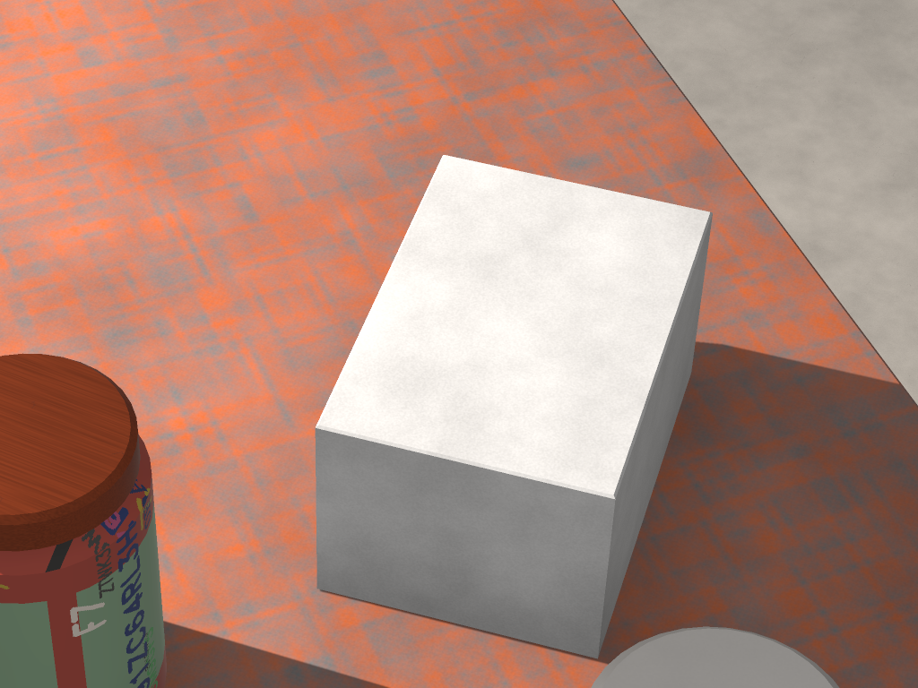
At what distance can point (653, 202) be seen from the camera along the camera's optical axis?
86.7 cm

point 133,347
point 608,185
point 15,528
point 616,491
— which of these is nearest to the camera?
point 15,528

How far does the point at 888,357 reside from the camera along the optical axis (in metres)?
1.882

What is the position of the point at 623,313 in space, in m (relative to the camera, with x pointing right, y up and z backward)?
(0.053, 0.010, -0.827)

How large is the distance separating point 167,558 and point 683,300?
0.191 metres

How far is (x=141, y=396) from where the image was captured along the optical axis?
2.962 ft

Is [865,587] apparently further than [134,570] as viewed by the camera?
Yes

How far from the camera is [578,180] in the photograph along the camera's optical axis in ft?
3.261

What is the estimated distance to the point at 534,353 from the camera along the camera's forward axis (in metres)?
0.813

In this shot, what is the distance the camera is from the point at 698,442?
2.938 feet

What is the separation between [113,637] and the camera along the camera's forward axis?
29.62 inches

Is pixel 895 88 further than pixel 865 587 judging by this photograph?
Yes

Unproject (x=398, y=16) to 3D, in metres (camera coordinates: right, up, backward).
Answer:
(-0.025, 0.137, -1.065)

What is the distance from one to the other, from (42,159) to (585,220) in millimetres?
246

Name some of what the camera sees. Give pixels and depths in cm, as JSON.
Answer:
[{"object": "box", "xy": [510, 404], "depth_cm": 79.6}]

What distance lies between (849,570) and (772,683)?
91 mm

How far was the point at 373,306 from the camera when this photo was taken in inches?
32.52

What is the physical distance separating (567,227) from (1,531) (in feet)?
0.783
